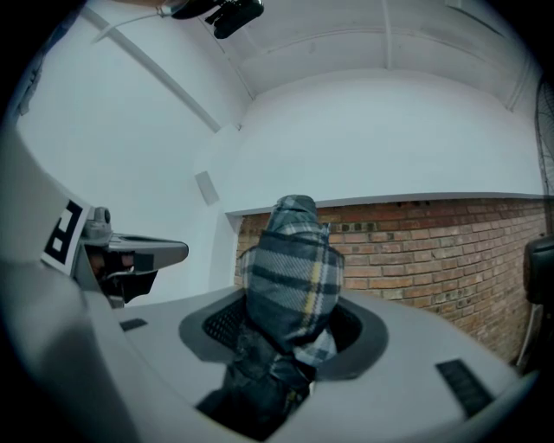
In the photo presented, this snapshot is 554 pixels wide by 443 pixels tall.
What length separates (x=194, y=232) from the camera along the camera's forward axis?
78.1 centimetres

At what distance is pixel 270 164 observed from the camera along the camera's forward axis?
0.815 meters

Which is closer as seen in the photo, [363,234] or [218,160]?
[363,234]

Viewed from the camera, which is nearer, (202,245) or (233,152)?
(202,245)

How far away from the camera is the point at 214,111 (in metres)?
0.835

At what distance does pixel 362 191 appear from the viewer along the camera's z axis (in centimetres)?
55.0

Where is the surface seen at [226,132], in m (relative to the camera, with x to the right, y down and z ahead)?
(-0.448, -0.706, 0.886)

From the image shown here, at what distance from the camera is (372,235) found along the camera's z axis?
60.7 centimetres

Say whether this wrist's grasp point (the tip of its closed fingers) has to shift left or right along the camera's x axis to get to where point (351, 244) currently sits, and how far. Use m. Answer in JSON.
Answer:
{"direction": "right", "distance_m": 0.376}

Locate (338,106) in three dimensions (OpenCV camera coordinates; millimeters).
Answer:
(425, -856, 750)

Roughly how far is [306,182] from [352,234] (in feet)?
1.236

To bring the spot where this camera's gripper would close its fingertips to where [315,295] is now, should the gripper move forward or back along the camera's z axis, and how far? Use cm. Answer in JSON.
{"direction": "back", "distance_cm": 4.7}

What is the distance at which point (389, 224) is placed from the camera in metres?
0.583

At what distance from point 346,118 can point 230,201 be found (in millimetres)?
984

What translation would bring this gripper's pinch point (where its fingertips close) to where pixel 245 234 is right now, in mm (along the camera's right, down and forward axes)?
(-262, 45, 823)

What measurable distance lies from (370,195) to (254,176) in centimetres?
69.5

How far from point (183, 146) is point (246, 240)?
799 mm

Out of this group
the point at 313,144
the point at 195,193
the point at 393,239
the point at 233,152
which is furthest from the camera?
the point at 233,152

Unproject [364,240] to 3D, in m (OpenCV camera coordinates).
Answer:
(0.434, 0.102, 0.618)

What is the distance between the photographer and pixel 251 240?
891 mm

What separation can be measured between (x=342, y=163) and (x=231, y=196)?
28.76 inches

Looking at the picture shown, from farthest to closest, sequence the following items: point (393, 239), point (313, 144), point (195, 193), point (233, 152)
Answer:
point (233, 152)
point (195, 193)
point (313, 144)
point (393, 239)

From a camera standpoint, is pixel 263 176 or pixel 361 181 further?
pixel 263 176

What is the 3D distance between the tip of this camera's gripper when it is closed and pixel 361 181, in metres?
0.649

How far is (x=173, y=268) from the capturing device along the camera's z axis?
618 mm

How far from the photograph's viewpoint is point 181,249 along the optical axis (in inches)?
5.83

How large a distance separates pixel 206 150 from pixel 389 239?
4.377ft
